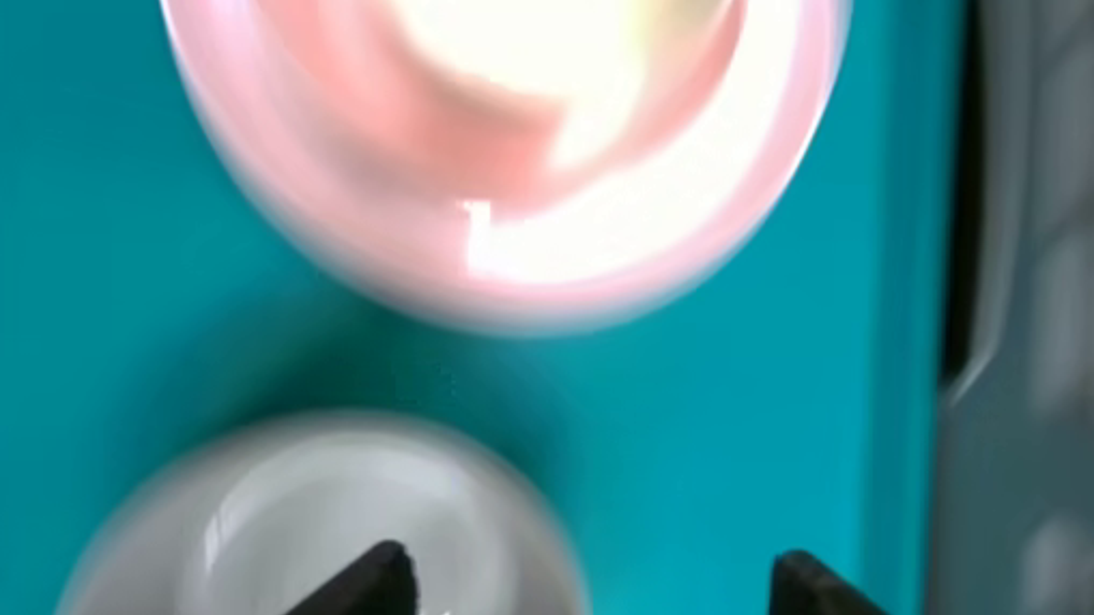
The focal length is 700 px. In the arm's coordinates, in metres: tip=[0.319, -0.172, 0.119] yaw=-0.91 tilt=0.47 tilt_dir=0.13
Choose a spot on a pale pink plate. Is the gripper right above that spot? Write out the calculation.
Pale pink plate: at (557, 267)
Spot straight below the gripper: (491, 421)
Offset right in the image ≈ 0.017 m
Offset up in the image ≈ 0.046 m
Image right, in the arm's axes = (cos(yaw), sin(yaw)) = (cos(-0.91), sin(-0.91)) = (0.614, -0.790)
Image up, in the arm's axes = (-sin(yaw), cos(yaw)) = (0.790, 0.614)
Move = offset right · image right + offset up · image up = 0.017 · (0.614, -0.790) + 0.046 · (0.790, 0.614) = (0.047, 0.015) m
Goal = tip + move = (0.319, -0.172) + (0.047, 0.015) = (0.366, -0.157) m
Length of the move = √(0.047² + 0.015²) = 0.049 m
Lined up (within 0.02 m)? 0.049 ≥ 0.02, so no
